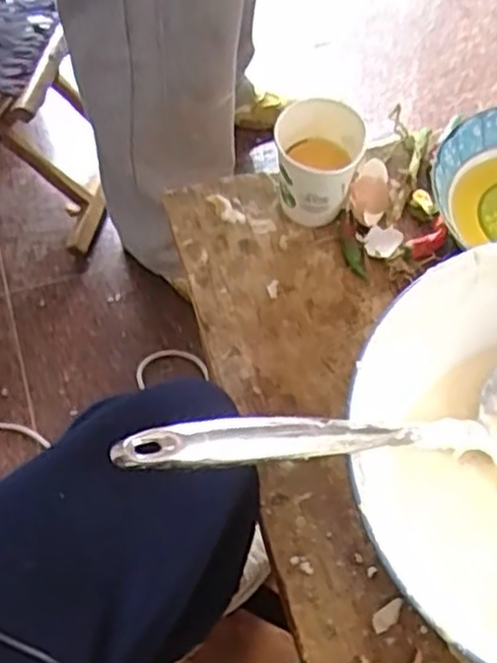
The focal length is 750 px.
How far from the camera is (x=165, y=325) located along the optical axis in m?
1.128

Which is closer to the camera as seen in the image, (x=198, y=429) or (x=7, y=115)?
(x=198, y=429)

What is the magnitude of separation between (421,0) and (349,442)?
54.71 inches

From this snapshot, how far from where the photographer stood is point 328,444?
1.329 feet

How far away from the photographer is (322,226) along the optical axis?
63.7cm

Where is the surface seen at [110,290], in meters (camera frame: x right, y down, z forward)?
(-0.211, -0.062, 1.172)

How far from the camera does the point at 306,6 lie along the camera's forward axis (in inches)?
53.56

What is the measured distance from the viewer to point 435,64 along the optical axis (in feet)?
4.797

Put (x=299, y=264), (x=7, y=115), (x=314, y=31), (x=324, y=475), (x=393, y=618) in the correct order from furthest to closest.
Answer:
(x=314, y=31)
(x=7, y=115)
(x=299, y=264)
(x=324, y=475)
(x=393, y=618)

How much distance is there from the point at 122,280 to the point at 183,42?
427 mm

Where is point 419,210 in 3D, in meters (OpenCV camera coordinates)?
(0.149, -0.105, 0.654)

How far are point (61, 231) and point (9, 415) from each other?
32.8cm

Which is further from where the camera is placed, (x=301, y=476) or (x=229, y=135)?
(x=229, y=135)

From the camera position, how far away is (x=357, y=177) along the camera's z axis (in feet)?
2.097

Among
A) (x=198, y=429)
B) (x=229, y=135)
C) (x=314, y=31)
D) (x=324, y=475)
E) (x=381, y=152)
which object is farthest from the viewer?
(x=314, y=31)

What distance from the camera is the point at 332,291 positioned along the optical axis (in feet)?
2.024

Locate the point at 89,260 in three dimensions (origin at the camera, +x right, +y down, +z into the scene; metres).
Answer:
(-0.246, -0.108, 1.185)

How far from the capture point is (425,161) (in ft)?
2.224

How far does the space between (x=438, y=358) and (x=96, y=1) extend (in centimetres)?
52.7

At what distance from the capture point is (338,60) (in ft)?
5.010

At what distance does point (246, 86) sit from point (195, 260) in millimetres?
765

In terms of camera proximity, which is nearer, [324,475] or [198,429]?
[198,429]

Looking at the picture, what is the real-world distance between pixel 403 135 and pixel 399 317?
268mm
